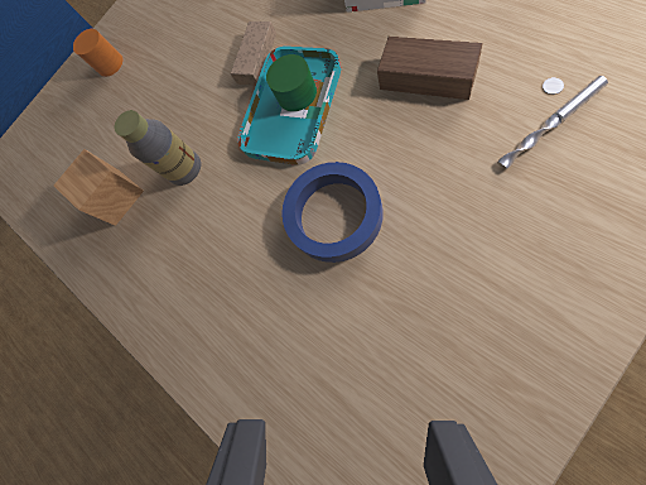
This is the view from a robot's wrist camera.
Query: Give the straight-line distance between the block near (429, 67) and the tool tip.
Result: 39.4 cm
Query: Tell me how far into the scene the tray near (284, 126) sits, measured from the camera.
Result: 46.5 cm
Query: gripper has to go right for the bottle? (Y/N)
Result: N
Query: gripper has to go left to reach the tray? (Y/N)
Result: Y
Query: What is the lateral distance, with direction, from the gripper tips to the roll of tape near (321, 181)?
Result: left by 0.3 cm
